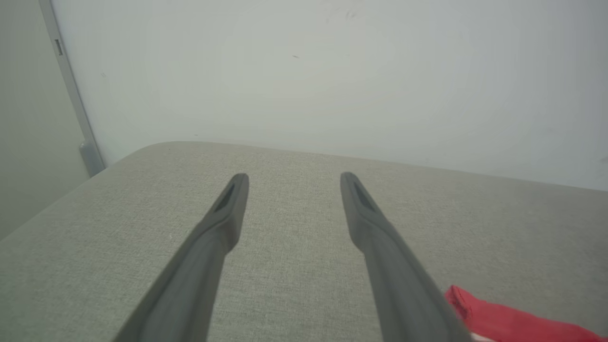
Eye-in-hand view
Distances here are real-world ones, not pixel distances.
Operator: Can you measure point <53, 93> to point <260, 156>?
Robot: 0.652 m
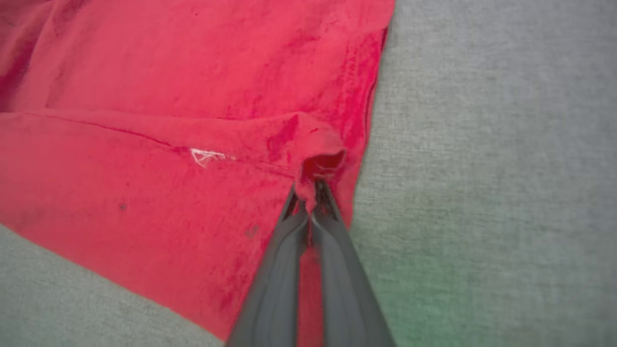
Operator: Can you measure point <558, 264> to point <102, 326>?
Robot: 0.206 m
